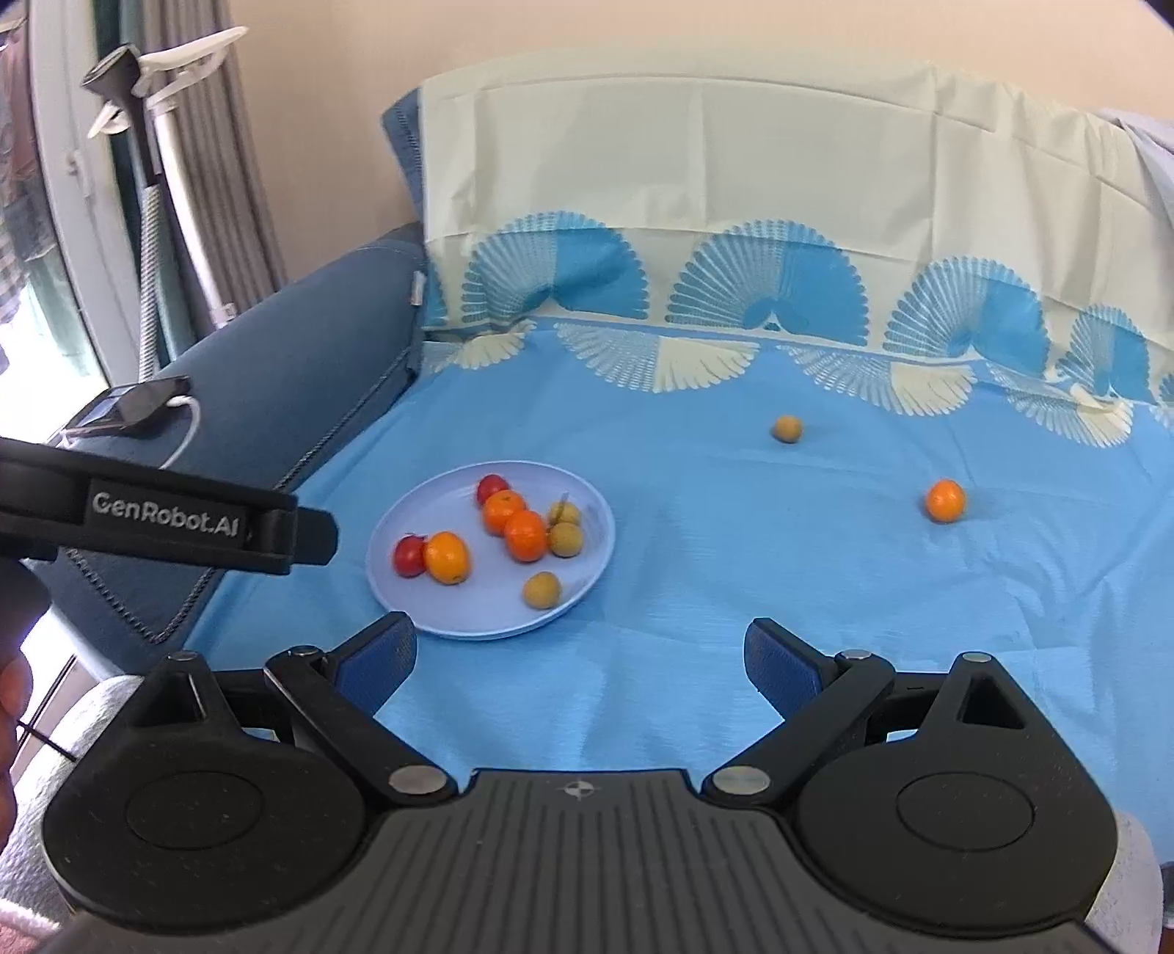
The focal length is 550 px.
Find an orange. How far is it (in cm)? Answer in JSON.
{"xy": [446, 555], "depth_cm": 39.7}
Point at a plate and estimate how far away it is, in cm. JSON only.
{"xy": [486, 607], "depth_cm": 38.7}
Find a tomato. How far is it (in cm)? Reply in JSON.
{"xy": [409, 551], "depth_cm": 40.9}
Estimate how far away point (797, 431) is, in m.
0.50
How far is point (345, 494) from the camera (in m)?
0.49
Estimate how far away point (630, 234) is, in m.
0.64
